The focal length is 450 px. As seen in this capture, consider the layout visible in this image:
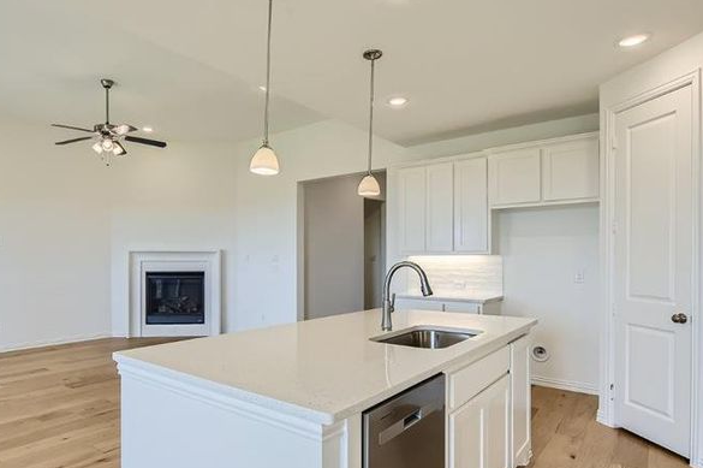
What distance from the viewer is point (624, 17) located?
274 cm

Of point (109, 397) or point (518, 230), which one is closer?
point (109, 397)

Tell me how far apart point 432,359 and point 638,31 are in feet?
7.93

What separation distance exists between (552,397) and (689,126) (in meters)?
2.43

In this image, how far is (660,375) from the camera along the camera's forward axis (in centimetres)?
313

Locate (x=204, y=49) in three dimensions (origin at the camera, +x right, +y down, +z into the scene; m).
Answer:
(-0.93, -1.14, 2.81)

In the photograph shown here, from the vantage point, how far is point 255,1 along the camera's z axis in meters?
2.35

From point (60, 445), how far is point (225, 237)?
452 cm

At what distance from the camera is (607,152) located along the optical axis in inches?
141

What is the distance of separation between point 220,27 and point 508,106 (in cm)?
263

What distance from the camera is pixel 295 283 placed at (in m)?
6.31

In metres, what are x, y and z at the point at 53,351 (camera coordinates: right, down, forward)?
(-3.81, 1.50, 5.29)

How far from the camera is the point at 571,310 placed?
450 cm

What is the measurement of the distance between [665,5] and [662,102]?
0.74 meters

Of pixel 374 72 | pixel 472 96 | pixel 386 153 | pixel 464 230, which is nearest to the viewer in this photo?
pixel 374 72

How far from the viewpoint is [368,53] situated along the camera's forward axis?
2.99 meters

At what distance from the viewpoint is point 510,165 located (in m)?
4.44

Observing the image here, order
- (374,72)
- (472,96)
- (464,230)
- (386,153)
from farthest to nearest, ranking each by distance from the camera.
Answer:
(386,153) > (464,230) > (472,96) > (374,72)

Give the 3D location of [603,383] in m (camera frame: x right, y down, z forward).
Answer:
(1.83, 1.11, 3.53)

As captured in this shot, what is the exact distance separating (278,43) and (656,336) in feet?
10.0

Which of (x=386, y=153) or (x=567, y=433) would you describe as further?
(x=386, y=153)

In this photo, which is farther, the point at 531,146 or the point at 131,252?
the point at 131,252

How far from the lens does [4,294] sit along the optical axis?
5183 mm
